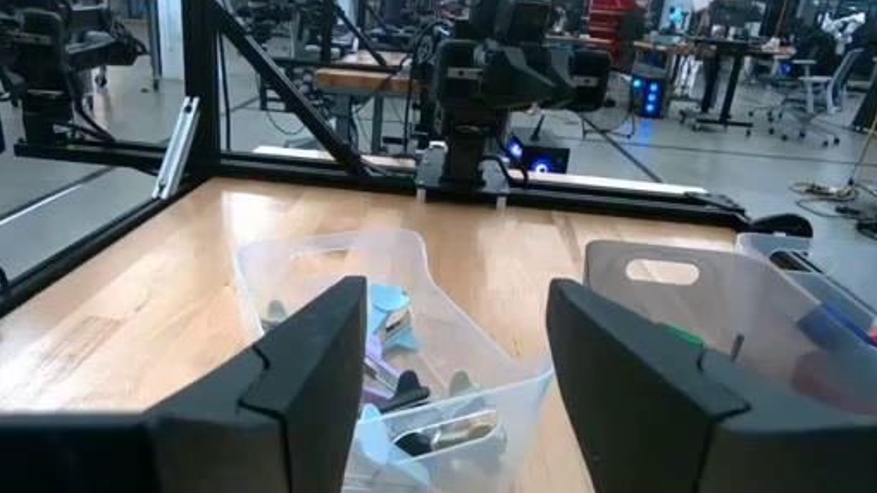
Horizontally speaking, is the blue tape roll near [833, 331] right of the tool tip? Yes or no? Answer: Yes
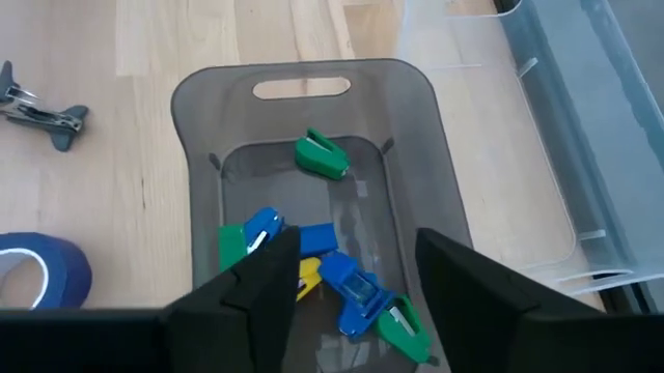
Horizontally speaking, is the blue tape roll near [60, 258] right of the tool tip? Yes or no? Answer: No
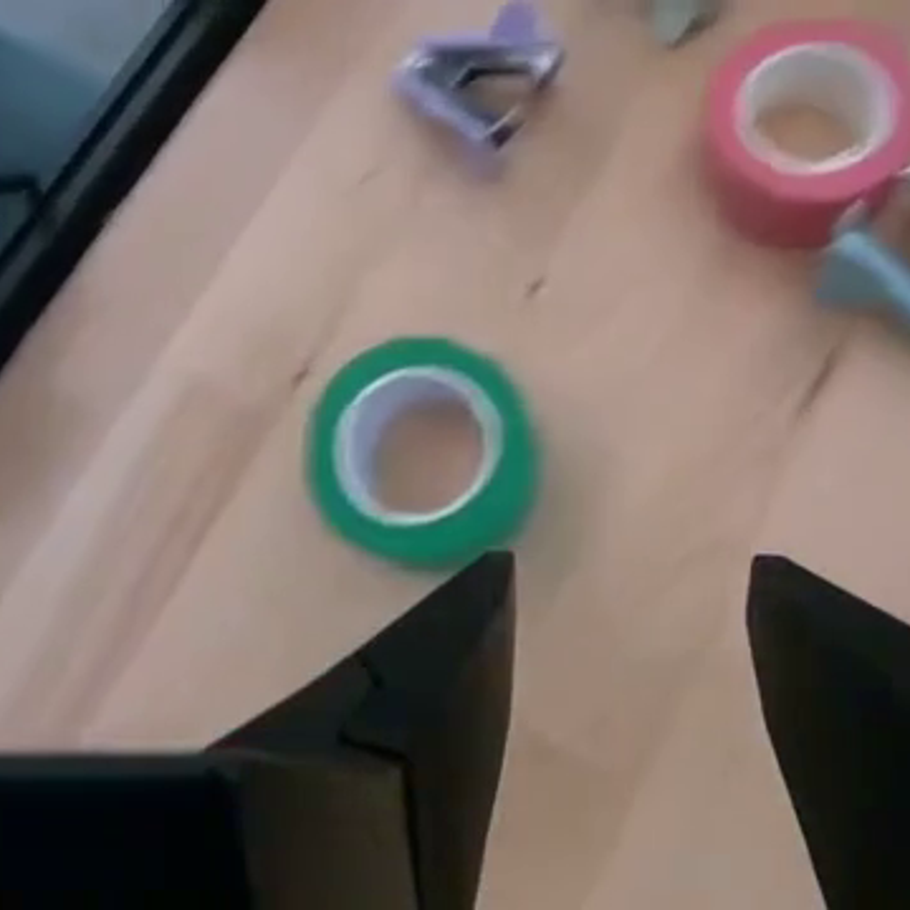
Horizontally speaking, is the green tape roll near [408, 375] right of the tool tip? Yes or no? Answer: No
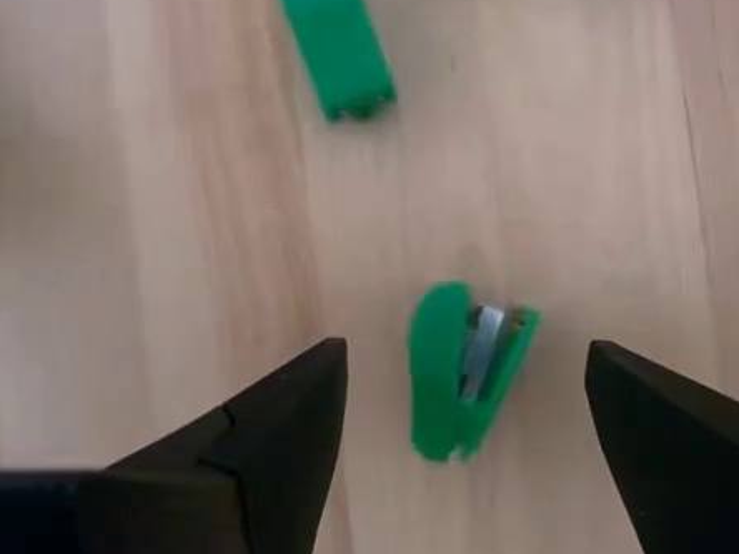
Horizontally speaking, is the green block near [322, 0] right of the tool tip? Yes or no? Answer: No
